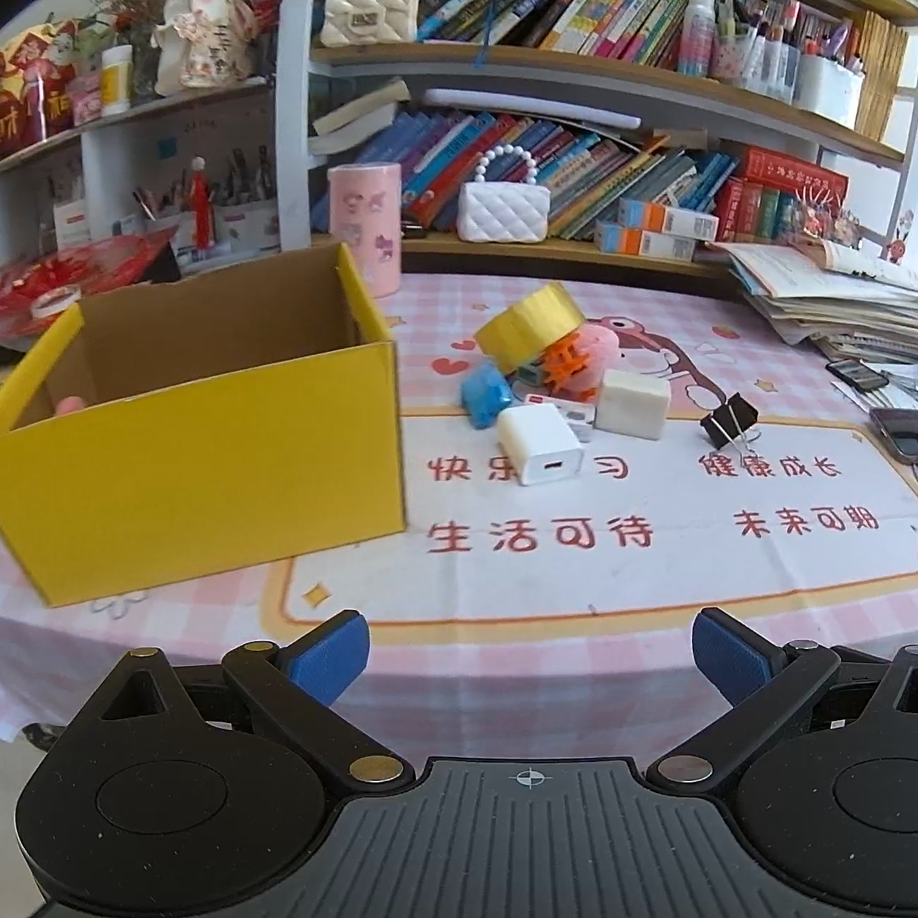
Drag the black binder clip horizontally toward the nearest side edge of the frame. Which of its sides is at the back, right or left?
1: left
2: right
1
After the white charger and the black binder clip trade places, the black binder clip ends up on which side of where it started in the image, left or right?
1: right
2: left
2
Pick the item nearer the photo's right edge: the cream block located at (632,404) or the blue toy?
1: the blue toy
2: the cream block
2
